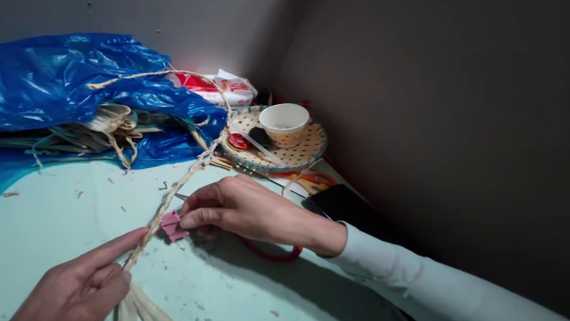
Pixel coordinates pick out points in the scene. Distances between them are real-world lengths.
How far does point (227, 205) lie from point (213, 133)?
177 mm

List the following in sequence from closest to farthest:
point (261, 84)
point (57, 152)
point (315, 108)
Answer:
point (57, 152) < point (315, 108) < point (261, 84)

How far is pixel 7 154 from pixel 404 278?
444 millimetres

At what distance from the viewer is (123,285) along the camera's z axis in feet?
0.56

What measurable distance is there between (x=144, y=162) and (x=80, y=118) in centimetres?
11.4

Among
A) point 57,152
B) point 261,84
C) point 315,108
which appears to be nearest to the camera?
point 57,152

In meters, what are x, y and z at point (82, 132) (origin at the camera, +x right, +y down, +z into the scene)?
(-0.273, -0.045, 0.260)

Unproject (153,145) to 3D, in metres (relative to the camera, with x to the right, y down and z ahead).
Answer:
(-0.181, -0.025, 0.298)

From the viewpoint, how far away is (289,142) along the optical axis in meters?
0.41

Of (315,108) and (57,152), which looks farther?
(315,108)

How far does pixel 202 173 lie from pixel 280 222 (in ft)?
0.57

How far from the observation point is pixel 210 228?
0.25m

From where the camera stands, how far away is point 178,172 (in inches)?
12.49

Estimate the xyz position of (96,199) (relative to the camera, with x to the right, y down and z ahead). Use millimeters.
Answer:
(-219, 66, 243)

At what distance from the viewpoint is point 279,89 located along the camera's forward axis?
558mm

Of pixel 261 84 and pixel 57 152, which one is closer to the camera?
pixel 57 152

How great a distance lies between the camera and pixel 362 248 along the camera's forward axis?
0.20 meters

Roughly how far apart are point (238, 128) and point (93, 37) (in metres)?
0.30

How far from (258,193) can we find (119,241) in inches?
5.21

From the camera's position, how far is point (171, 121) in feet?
1.17

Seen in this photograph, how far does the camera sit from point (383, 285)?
0.709 feet

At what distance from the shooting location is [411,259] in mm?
216
